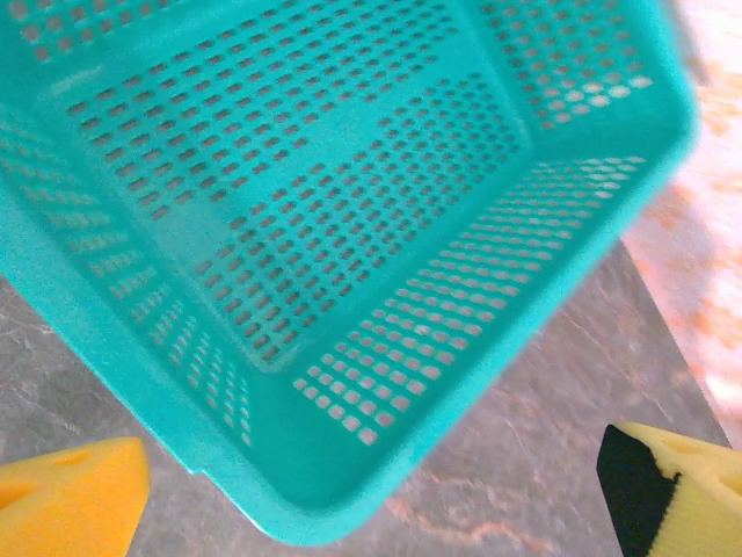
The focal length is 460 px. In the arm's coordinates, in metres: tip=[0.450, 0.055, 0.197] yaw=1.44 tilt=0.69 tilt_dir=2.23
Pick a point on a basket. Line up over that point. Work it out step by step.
Basket: pixel (297, 219)
Spot straight below the gripper: (224, 358)
Gap right in the image ≈ 0.051 m
Gap up in the image ≈ 0.076 m
Image right, in the arm's axes = (cos(yaw), sin(yaw)) = (cos(1.44), sin(1.44)) = (0.130, 0.991)
Image up, in the arm's axes = (-sin(yaw), cos(yaw)) = (-0.991, 0.130)
Move = gap right × image right + gap up × image up = 0.051 × (0.130, 0.991) + 0.076 × (-0.991, 0.130) = (-0.069, 0.060) m
Goal = tip + move = (0.450, 0.055) + (-0.069, 0.060) = (0.381, 0.115) m
Length of the move = √((-0.069)² + 0.060²) = 0.091 m
Lined up already (within 0.02 m)? 0.091 ≥ 0.02, so no
